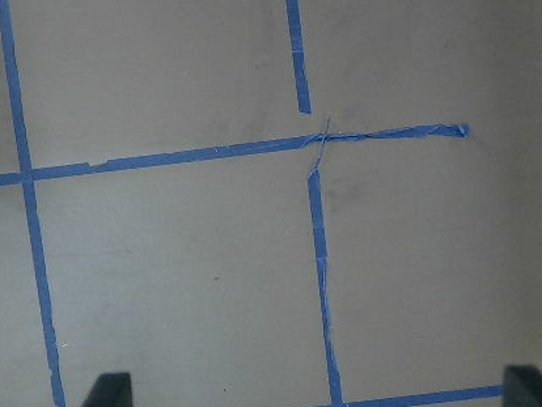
The point at 486,72 is at a depth of 50.9 centimeters.
distance from the point at 486,72 to the point at 104,60 is roughly 32.4 centimeters
The camera is separated from the point at 377,344 by 54.5 centimeters.
From where the picture was taken, the point at 516,161 is about 52.1 centimeters away.
The point at 104,60 sits 50.7 centimeters from the camera.
By my estimate, the point at 9,98 is 51.2 centimeters from the camera.
The camera sees the point at 0,338 at a depth of 54.3 centimeters.
The estimated depth of the point at 386,285 from the camera is 53.7 centimeters.
